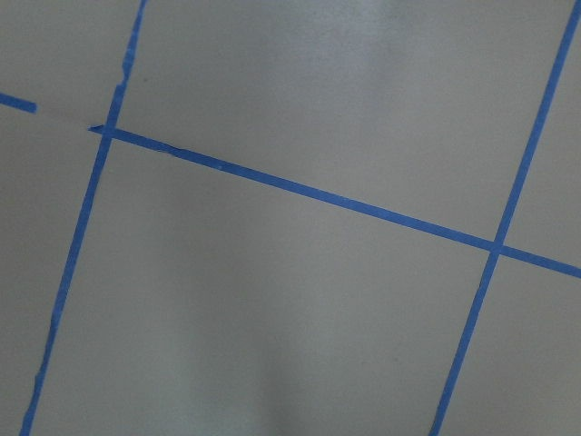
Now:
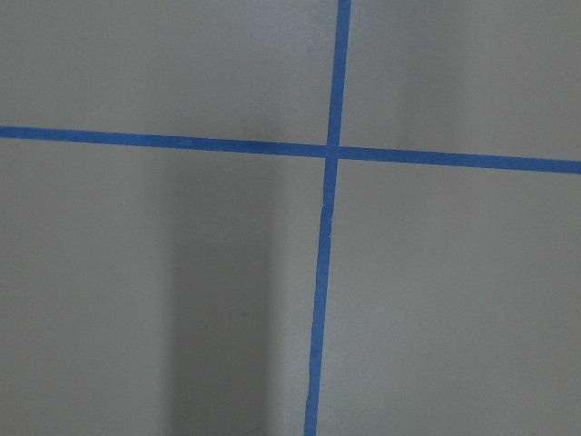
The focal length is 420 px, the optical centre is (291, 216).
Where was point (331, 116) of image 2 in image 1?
[502, 220]
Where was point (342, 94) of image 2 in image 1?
[514, 205]
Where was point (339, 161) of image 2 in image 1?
[500, 256]
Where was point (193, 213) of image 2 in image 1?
[374, 271]
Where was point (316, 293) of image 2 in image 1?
[455, 354]
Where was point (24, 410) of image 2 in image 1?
[187, 404]
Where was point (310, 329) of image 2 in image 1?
[444, 380]
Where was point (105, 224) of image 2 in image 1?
[297, 264]
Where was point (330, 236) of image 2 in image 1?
[478, 312]
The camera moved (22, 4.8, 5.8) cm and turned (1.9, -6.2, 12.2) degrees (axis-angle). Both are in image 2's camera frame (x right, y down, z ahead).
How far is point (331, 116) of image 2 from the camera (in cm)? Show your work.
Match in image 1: (502, 220)
Lens distortion: small
Corrected for the turn = (502, 220) rotated by (-1.9, 6.2, -12.2) degrees = (559, 182)
Parallax in x = 559 - 331 = 228 px
Pixels from centre = 559 - 291 = 268 px
Depth = (focal length × move right - pixels from centre × move ahead) / parallax = (420 × 22 - 268 × 5.8) / 228 = (9240 - 1554.4) / 228 = 7685.6 / 228 = 33.7 cm
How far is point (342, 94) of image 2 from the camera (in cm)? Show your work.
Match in image 1: (514, 205)
Lens distortion: small
Corrected for the turn = (514, 205) rotated by (-1.9, 6.2, -12.2) degrees = (569, 164)
Parallax in x = 569 - 342 = 227 px
Pixels from centre = 569 - 291 = 278 px
Depth = (focal length × move right - pixels from centre × move ahead) / parallax = (420 × 22 - 278 × 5.8) / 227 = (9240 - 1612.4) / 227 = 7627.6 / 227 = 33.6 cm
